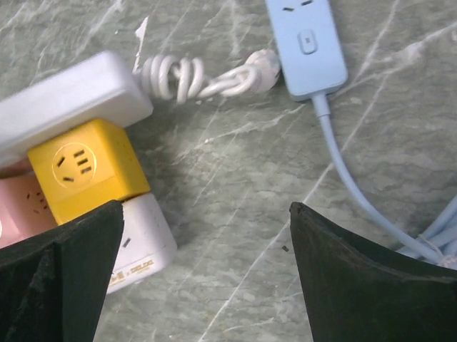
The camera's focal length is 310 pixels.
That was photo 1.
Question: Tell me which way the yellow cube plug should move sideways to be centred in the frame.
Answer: right

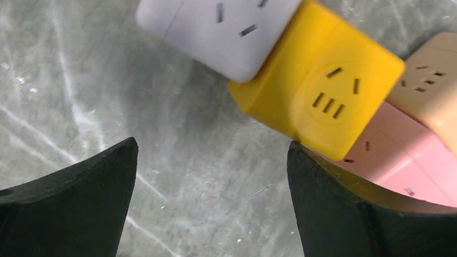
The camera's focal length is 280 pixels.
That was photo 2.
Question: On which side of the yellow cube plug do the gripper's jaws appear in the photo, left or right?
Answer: left

